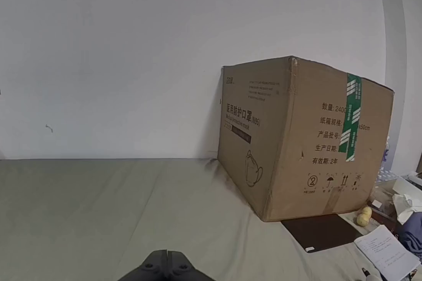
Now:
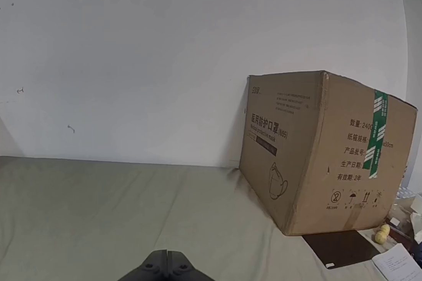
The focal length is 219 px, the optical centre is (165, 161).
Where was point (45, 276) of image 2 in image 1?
[26, 272]
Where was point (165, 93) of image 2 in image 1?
[140, 88]
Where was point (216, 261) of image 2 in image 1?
[192, 249]
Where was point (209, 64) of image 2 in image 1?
[182, 56]
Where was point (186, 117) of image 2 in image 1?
[161, 110]
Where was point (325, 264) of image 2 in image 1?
[304, 248]
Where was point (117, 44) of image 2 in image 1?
[91, 41]
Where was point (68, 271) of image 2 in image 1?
[47, 266]
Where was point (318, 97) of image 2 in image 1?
[287, 82]
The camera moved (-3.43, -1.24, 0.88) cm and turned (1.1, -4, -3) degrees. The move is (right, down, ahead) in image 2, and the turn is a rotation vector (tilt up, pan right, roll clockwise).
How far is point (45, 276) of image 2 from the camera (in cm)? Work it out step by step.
Same point in image 1: (26, 272)
Lens distortion: too large to triangulate
Depth by eye ≈ 40.2 cm
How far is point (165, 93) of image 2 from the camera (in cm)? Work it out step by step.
Same point in image 1: (140, 88)
Lens distortion: small
With the camera's turn undone = (140, 88) rotated by (-1.1, 4, 3) degrees = (159, 92)
Shift in x = 159 - 165 = -6 px, too small to triangulate
Depth by eye ≈ 105.7 cm
